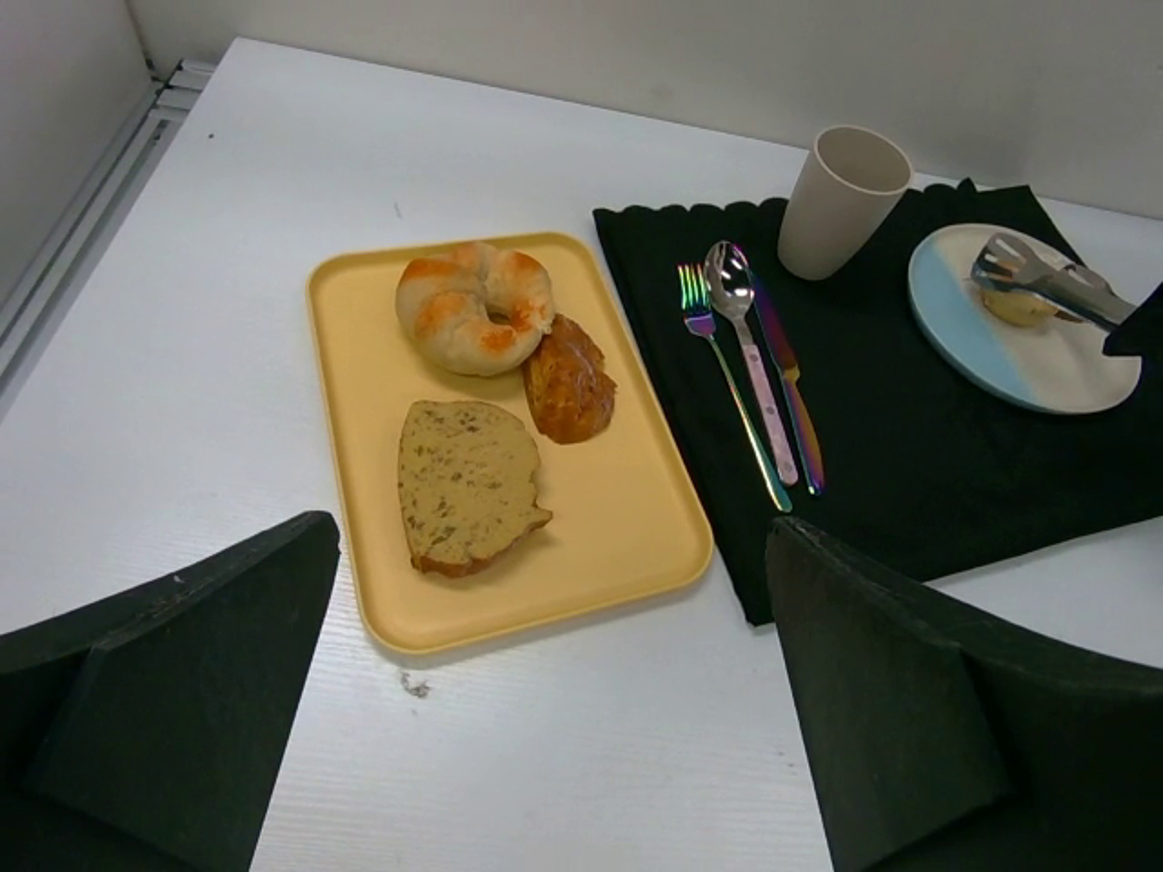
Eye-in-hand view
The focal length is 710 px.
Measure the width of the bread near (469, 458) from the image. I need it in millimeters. 83 millimeters, roughly.
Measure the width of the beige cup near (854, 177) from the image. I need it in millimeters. 70 millimeters, roughly.
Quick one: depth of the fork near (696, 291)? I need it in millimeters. 556 millimeters, roughly.
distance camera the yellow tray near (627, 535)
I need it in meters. 0.453 meters.
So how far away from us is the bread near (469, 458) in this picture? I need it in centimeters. Roughly 43.7 centimeters from the viewpoint.
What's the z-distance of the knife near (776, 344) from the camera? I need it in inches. 21.5 inches.
